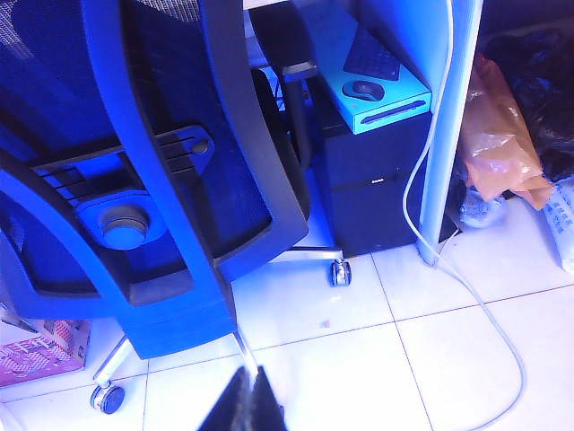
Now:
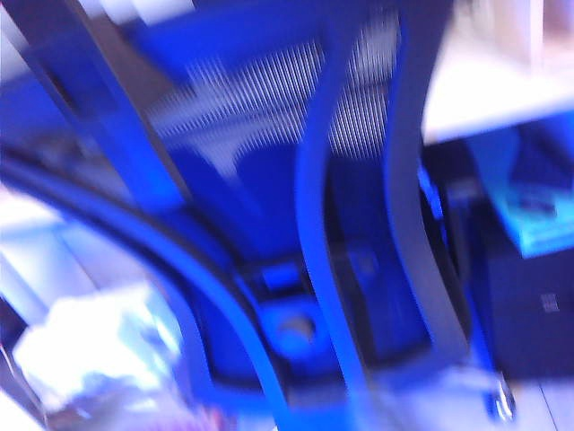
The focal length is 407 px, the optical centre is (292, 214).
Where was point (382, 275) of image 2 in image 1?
[219, 157]
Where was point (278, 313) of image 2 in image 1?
[101, 207]
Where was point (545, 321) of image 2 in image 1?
[374, 197]
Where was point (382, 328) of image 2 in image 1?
[224, 213]
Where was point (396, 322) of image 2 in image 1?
[238, 206]
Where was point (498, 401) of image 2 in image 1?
[336, 269]
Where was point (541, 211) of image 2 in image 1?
[371, 92]
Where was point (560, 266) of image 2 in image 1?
[385, 144]
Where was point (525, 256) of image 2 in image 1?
[355, 132]
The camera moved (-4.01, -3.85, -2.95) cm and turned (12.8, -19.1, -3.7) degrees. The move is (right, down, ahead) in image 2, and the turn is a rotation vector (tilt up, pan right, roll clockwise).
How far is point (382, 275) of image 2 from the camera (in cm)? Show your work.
Same point in image 1: (219, 157)
Lens distortion: small
With the camera's turn undone = (219, 157) rotated by (-12.8, 19.1, 3.7) degrees = (357, 249)
Disparity in y = 249 − 275 = -26 px
Pixels from centre = 249 − 214 = 35 px
Depth = (focal length × move down − pixels from centre × move ahead) ÷ disparity = (407 × (-3.85) − 35 × (-2.95)) ÷ (-26) = (-1566.95 − (-103.25)) ÷ (-26) = -1463.7 ÷ (-26) = 56.3 cm
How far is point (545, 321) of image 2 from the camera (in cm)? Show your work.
Same point in image 1: (374, 197)
Lens distortion: small
With the camera's turn undone = (374, 197) rotated by (-12.8, 19.1, 3.7) degrees = (533, 305)
Disparity in y = 305 − 321 = -16 px
Pixels from centre = 305 − 214 = 91 px
Depth = (focal length × move down − pixels from centre × move ahead) ÷ disparity = (407 × (-3.85) − 91 × (-2.95)) ÷ (-16) = (-1566.95 − (-268.45)) ÷ (-16) = -1298.5 ÷ (-16) = 81.2 cm
